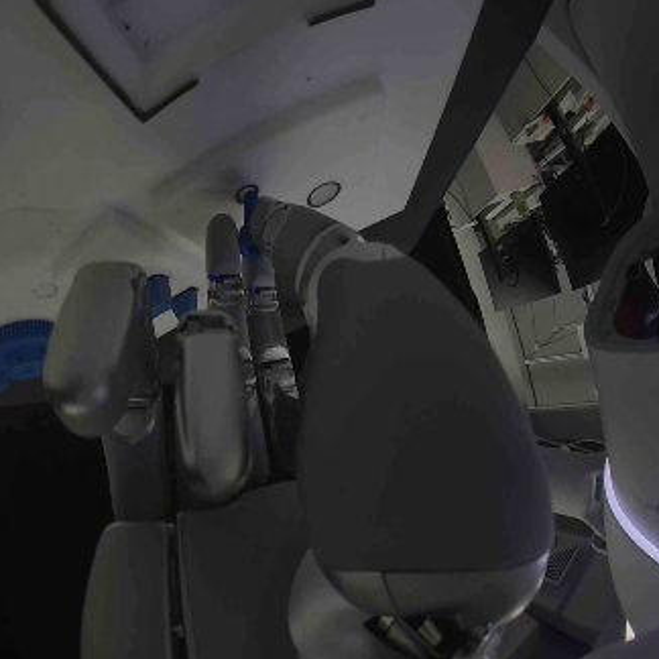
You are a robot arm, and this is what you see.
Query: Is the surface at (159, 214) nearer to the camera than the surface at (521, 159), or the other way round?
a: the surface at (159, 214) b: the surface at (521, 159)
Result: a
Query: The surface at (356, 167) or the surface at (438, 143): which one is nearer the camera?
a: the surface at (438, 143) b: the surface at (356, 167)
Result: b
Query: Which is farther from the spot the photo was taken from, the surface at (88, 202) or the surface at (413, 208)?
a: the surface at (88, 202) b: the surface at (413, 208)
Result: b
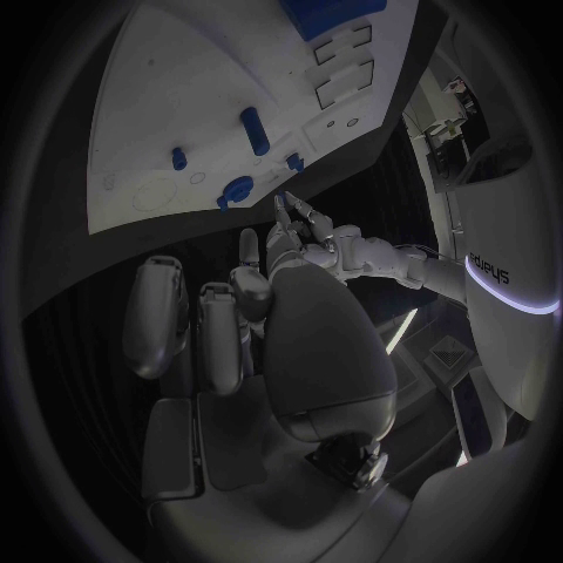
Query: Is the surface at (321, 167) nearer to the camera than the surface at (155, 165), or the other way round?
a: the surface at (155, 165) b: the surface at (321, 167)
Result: a
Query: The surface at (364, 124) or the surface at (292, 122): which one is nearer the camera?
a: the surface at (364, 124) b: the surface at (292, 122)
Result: b
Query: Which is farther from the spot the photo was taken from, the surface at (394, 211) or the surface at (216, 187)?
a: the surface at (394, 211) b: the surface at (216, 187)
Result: a
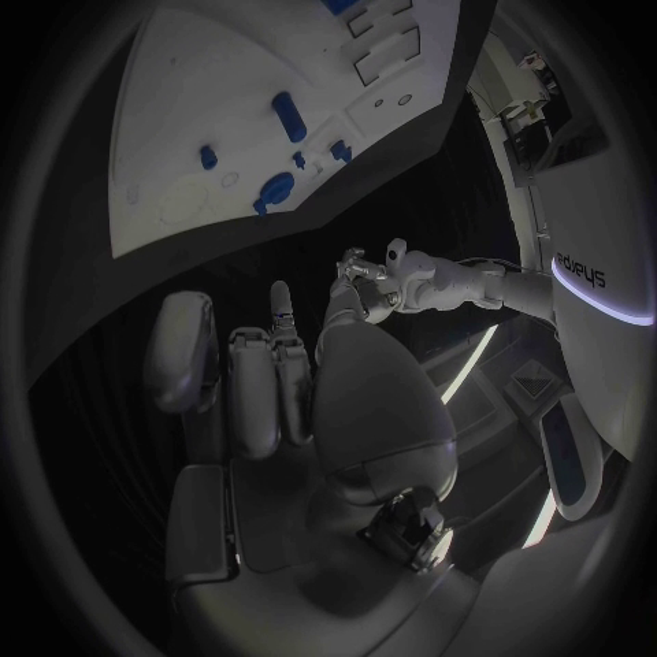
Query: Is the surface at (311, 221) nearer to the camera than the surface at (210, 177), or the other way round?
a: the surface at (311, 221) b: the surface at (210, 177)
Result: b
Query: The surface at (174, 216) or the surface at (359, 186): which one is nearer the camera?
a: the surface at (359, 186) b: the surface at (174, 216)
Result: b
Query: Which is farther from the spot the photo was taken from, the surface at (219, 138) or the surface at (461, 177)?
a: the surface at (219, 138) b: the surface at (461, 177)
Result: b
